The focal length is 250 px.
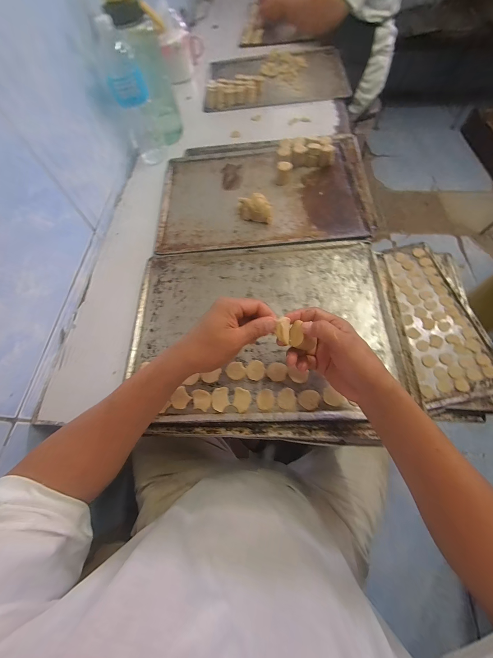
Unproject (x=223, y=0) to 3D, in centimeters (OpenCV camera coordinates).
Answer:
(-11.5, -163.0, 121.9)

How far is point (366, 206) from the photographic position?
537 mm

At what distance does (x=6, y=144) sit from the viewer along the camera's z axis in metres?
0.367

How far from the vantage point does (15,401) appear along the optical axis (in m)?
0.391

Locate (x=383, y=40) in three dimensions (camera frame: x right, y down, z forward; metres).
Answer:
(0.548, -1.153, 0.982)

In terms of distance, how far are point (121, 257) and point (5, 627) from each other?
58.7 centimetres

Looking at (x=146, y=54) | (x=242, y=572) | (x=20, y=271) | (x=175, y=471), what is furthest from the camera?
(x=146, y=54)

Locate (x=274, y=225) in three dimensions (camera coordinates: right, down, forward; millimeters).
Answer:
(60, -224, 532)

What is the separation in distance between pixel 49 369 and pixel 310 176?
27.31 inches

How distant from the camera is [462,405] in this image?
1.877 ft

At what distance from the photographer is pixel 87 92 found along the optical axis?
0.540 m

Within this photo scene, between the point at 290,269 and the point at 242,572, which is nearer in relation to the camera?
the point at 242,572

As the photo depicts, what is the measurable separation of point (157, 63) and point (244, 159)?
0.300 meters

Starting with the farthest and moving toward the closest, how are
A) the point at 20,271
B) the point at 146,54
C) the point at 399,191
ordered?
the point at 399,191, the point at 146,54, the point at 20,271

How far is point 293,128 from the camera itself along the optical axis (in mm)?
715

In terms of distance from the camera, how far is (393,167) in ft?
5.997

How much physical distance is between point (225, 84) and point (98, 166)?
52.5 centimetres

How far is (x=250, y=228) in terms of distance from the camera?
53.8 centimetres

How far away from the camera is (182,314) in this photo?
1.516 ft

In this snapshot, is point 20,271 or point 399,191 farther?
point 399,191

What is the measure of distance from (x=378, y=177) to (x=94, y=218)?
2103 millimetres

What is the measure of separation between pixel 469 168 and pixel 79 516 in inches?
95.60
